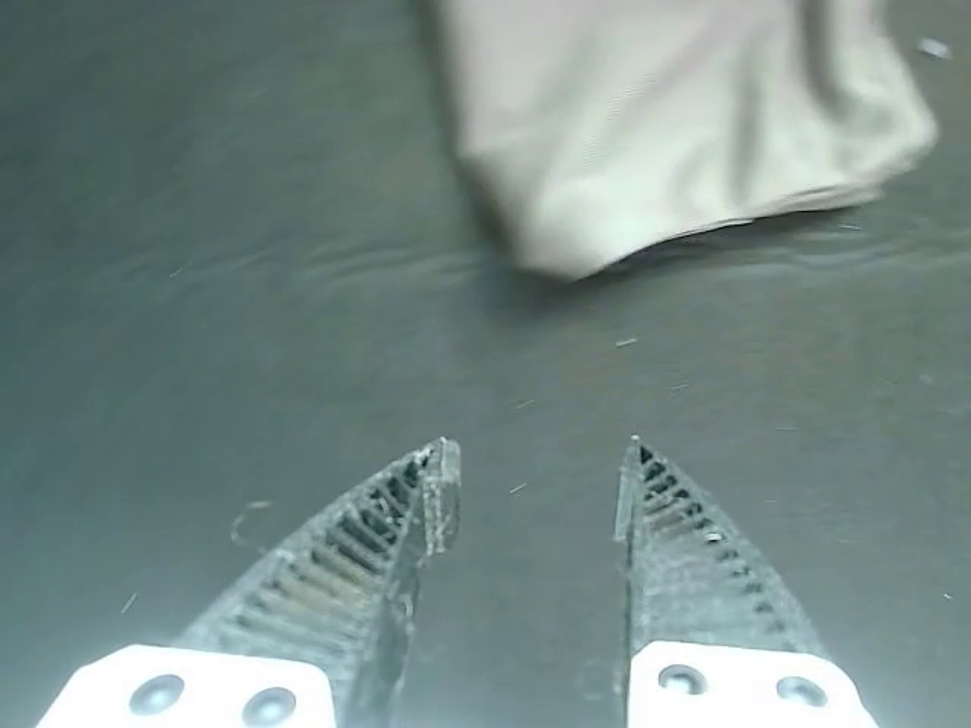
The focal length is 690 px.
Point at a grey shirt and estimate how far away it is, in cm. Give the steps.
Location: (668, 123)
Opposite edges: (454, 139), (935, 139)
Size in pixels = 935 - 454 = 481 px
Physical size ≈ 21.4 cm
Distance from the camera = focal length * physical size / size in pixels = 690 * 21.4 / 481 = 30.7 cm
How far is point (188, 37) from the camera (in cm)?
27.2
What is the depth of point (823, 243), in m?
0.30
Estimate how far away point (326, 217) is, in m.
0.28
